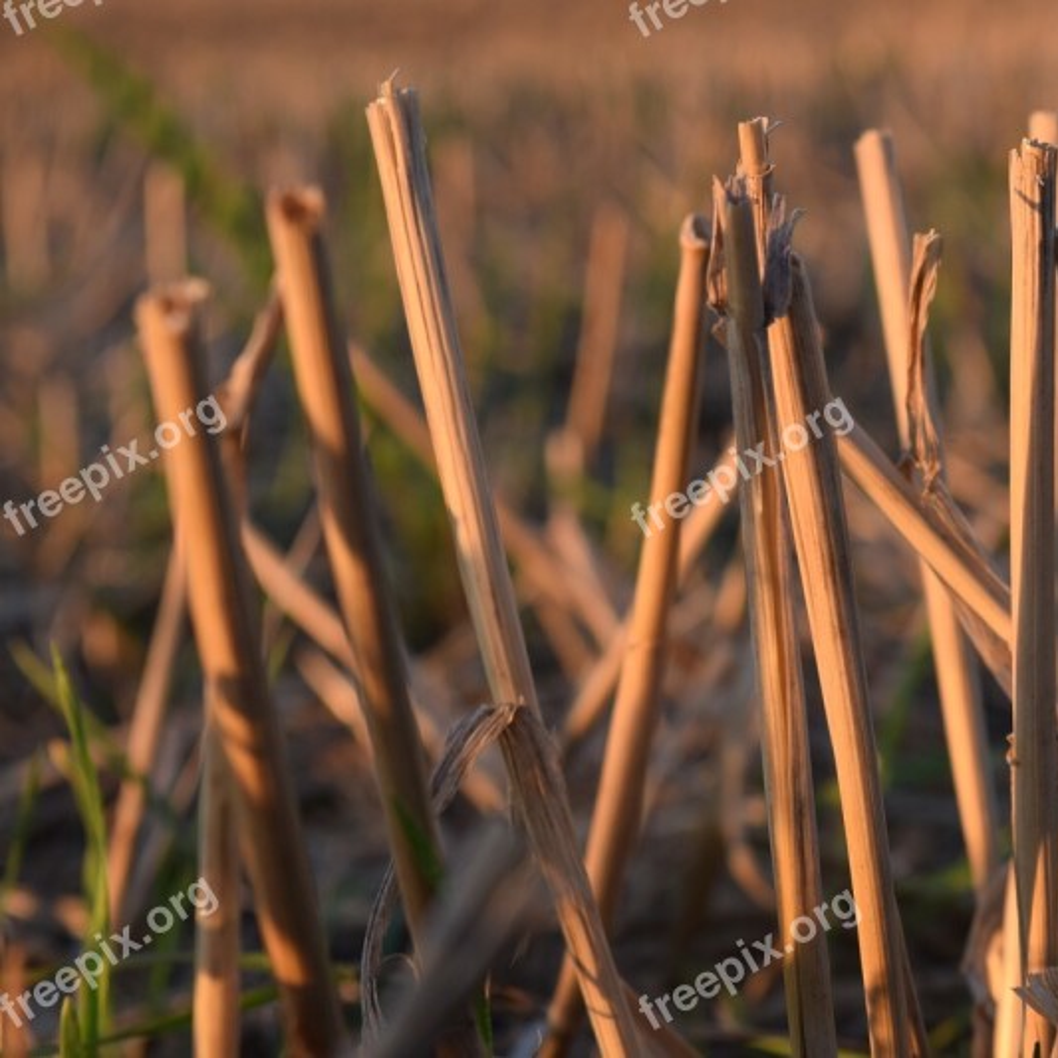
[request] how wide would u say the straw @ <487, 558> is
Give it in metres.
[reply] 0.004
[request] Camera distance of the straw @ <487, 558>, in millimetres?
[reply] 259
